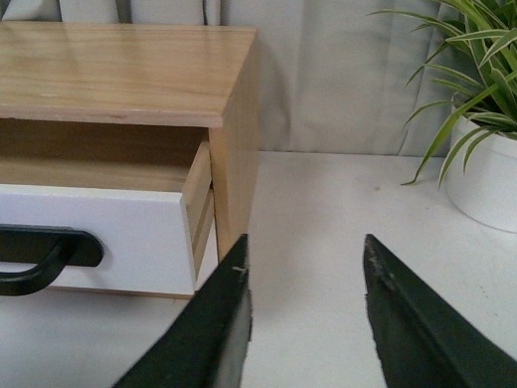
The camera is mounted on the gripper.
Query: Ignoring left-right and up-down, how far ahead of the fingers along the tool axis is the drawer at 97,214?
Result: approximately 10.3 centimetres
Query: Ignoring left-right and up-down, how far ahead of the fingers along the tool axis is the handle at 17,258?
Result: approximately 10.2 centimetres
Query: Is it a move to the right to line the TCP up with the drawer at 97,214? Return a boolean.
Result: false
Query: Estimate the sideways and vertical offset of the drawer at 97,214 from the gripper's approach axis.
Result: 10.5 centimetres left, 7.4 centimetres down
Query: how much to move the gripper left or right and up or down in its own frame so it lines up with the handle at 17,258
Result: 16.2 centimetres left, 10.8 centimetres down
